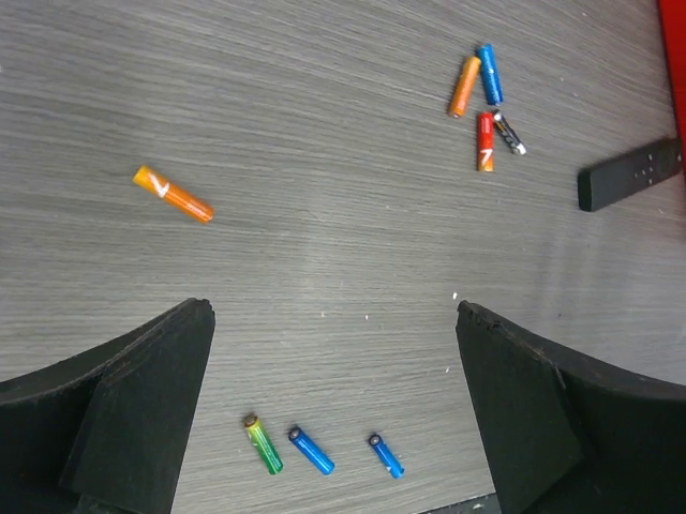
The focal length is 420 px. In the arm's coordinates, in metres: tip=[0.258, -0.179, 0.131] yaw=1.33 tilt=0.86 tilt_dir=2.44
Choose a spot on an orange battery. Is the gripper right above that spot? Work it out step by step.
Orange battery: pixel (148, 179)
Where the gripper would land: (245, 266)
Offset right in the image ≈ -0.051 m
Offset up in the image ≈ 0.049 m
Image right, in the arm's axes = (cos(yaw), sin(yaw)) = (cos(1.33), sin(1.33)) = (0.238, 0.971)
Image up, in the arm's axes = (-sin(yaw), cos(yaw)) = (-0.971, 0.238)
Move = offset right · image right + offset up · image up = -0.051 · (0.238, 0.971) + 0.049 · (-0.971, 0.238) = (-0.060, -0.038) m
Goal = tip + move = (0.258, -0.179) + (-0.060, -0.038) = (0.198, -0.217) m
Length of the move = √((-0.060)² + (-0.038)²) = 0.071 m
Lined up (within 0.02 m)? 0.071 ≥ 0.02, so no
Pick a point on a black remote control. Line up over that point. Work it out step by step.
Black remote control: pixel (611, 181)
Where the gripper would land: (245, 266)
Offset right in the image ≈ 0.337 m
Offset up in the image ≈ 0.059 m
Image right, in the arm's axes = (cos(yaw), sin(yaw)) = (cos(1.33), sin(1.33)) = (0.238, 0.971)
Image up, in the arm's axes = (-sin(yaw), cos(yaw)) = (-0.971, 0.238)
Move = offset right · image right + offset up · image up = 0.337 · (0.238, 0.971) + 0.059 · (-0.971, 0.238) = (0.023, 0.341) m
Goal = tip + move = (0.258, -0.179) + (0.023, 0.341) = (0.281, 0.162) m
Length of the move = √(0.023² + 0.341²) = 0.342 m
Lined up before moving (within 0.02 m)? 0.342 ≥ 0.02, so no
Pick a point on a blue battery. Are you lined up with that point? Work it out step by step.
Blue battery: pixel (298, 438)
Where the gripper would land: (245, 266)
Offset right in the image ≈ 0.031 m
Offset up in the image ≈ -0.117 m
Image right, in the arm's axes = (cos(yaw), sin(yaw)) = (cos(1.33), sin(1.33)) = (0.238, 0.971)
Image up, in the arm's axes = (-sin(yaw), cos(yaw)) = (-0.971, 0.238)
Move = offset right · image right + offset up · image up = 0.031 · (0.238, 0.971) + (-0.117) · (-0.971, 0.238) = (0.121, 0.002) m
Goal = tip + move = (0.258, -0.179) + (0.121, 0.002) = (0.379, -0.177) m
Length of the move = √(0.121² + 0.002²) = 0.121 m
Lined up (within 0.02 m)? 0.121 ≥ 0.02, so no
